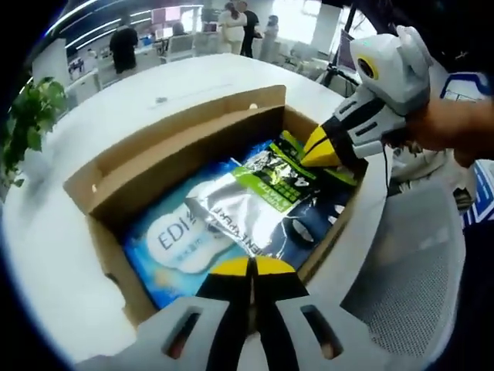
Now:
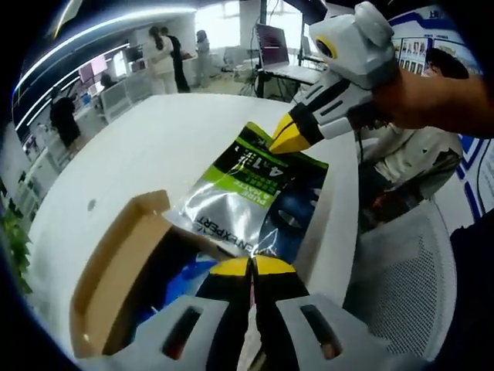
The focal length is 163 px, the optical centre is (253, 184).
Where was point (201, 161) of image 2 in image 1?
hidden
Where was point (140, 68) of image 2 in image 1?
[211, 30]
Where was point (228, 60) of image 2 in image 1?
[295, 54]
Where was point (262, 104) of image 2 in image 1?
[328, 93]
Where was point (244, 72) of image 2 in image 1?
[309, 68]
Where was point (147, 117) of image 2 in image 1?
[227, 64]
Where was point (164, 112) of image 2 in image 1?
[243, 66]
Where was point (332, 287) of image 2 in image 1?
[367, 218]
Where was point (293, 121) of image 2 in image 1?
moved
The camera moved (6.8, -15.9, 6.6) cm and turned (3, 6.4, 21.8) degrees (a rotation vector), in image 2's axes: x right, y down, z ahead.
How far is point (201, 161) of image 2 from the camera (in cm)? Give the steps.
Match in image 1: hidden, so can't triangulate
Depth ≈ 36.9 cm
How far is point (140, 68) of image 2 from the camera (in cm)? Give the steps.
Match in image 1: (211, 30)
Lens distortion: too large to triangulate
Depth ≈ 209.2 cm
